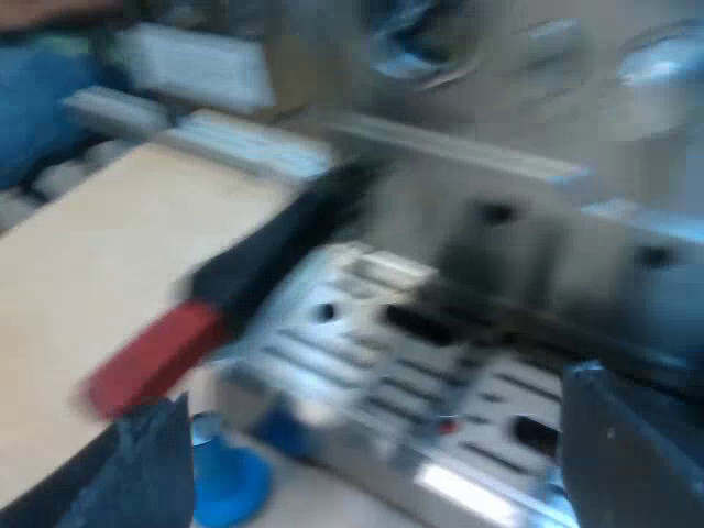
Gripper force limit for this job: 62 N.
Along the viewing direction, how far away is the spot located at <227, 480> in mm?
383 millimeters
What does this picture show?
A blurry close-up from a gripper shows a slotted metal tray on a shiny metal machine, with a black and red handled object and a small blue object beside it on a pale surface.
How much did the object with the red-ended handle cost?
The photo can't tell us what it cost.
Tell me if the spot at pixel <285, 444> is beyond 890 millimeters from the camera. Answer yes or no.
no
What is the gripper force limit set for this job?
The gripper force limit is 62 N.
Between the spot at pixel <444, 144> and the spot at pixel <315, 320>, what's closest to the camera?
the spot at pixel <444, 144>
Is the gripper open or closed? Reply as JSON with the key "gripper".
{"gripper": "open"}
